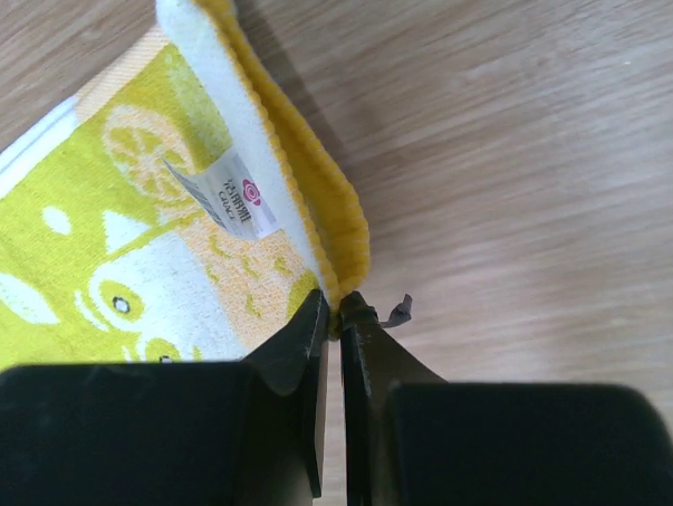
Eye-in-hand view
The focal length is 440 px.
Q: For this image, determine the depth of point (273, 105). (Unit: centimeters) Round it.
A: 14cm
Q: What distance is point (574, 145) from the camera at (centimeters)? Round it.
A: 13cm
Q: Find out if point (352, 242) is farther than 37cm from the camera
A: No
Q: What depth does the camera see point (608, 321) at (centimeters)? Round it.
A: 16cm
Q: what is distance of point (462, 200) to the camera
(Unit: centimeters) Round it.
A: 15cm
Q: What is the depth value of point (96, 30) (centimeters)? Round it.
A: 15cm
Q: 10cm — is point (368, 254) closer than that to the camera?
A: No
